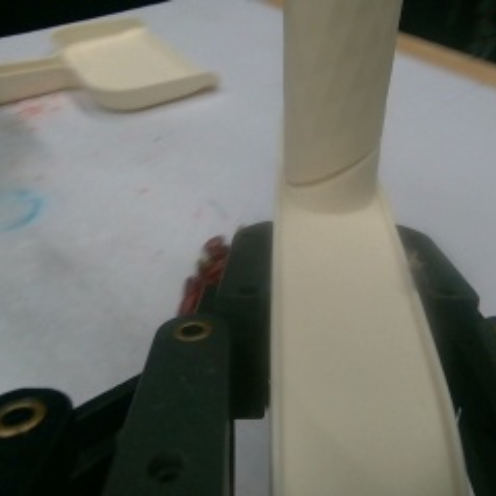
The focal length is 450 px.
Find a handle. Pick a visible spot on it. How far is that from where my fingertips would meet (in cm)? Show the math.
Where the fingertips would meet: pixel (326, 274), depth ~ 11.2 cm
Handle: pixel (15, 81), depth ~ 35.8 cm
Ahead = object depth - fingertip depth = 35.8 - 11.2 = 24.6 cm
Right of the fingertips ~ -23.0 cm
Down from the fingertips ~ -14.0 cm
Total distance = sqrt(ahead**2 + right**2 + down**2) = sqrt(24.6**2 + (-23.0)**2 + (-14.0)**2) = 36.5 cm
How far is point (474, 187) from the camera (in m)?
0.297
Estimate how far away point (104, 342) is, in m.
0.203
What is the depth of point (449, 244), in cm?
25.6
